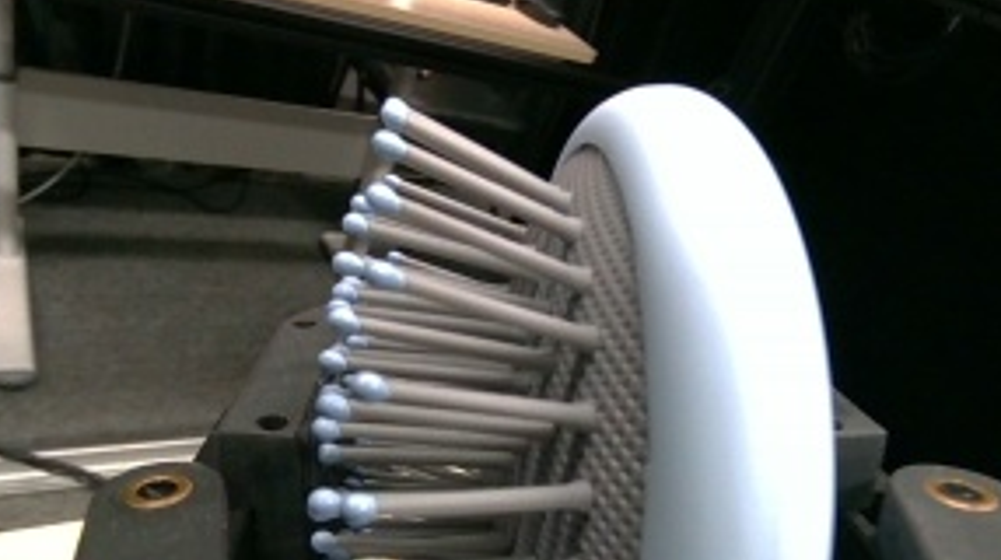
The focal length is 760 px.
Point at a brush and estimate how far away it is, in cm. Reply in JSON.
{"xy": [568, 505], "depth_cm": 7.9}
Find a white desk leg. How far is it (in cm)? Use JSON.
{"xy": [8, 285], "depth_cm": 137.5}
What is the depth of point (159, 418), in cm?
131.5
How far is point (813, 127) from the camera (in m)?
1.247
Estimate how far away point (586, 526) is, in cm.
8.0
